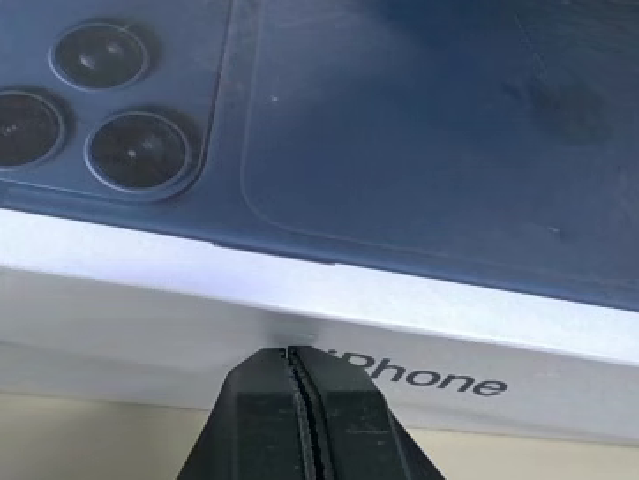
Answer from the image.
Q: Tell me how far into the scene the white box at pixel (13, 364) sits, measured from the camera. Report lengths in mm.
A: 106
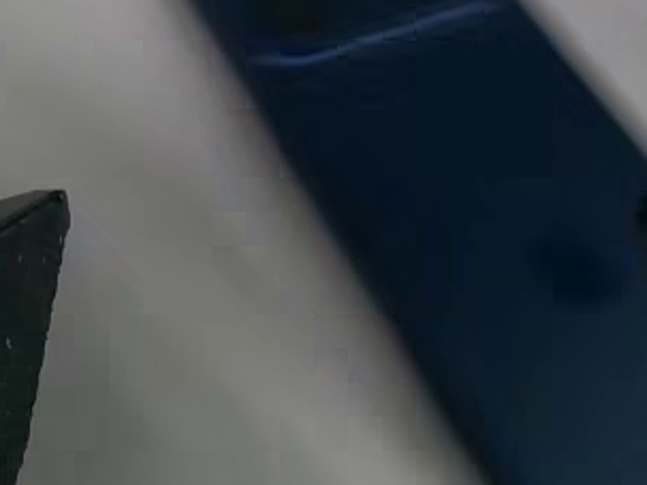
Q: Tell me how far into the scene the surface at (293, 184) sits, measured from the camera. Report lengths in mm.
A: 148
